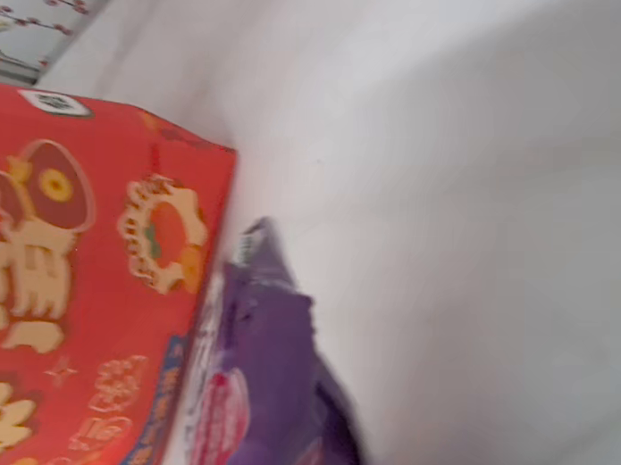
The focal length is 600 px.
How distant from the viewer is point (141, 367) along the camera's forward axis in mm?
295

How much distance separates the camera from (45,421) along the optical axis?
265 mm

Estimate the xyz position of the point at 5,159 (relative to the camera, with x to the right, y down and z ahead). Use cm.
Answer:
(-12.9, -2.9, 23.3)

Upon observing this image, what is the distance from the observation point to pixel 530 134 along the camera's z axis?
0.211 m

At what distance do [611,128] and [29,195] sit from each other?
0.685 feet

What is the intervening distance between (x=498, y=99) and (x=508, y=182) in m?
0.028

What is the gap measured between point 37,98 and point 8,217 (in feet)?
0.225

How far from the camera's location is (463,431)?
0.212 metres

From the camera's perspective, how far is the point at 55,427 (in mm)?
271

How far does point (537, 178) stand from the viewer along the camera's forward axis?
0.207m

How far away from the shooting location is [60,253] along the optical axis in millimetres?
248

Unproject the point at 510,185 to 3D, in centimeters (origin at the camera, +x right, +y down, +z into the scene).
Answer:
(6.2, -1.4, 21.4)

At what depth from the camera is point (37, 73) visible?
76.0cm

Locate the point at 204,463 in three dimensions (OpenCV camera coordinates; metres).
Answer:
(-0.016, 0.031, 0.085)

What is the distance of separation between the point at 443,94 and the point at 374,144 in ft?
0.115

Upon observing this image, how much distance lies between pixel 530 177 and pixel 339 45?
11.6 cm

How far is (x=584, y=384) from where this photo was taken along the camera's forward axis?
0.188m

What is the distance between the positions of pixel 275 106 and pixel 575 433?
0.651 ft
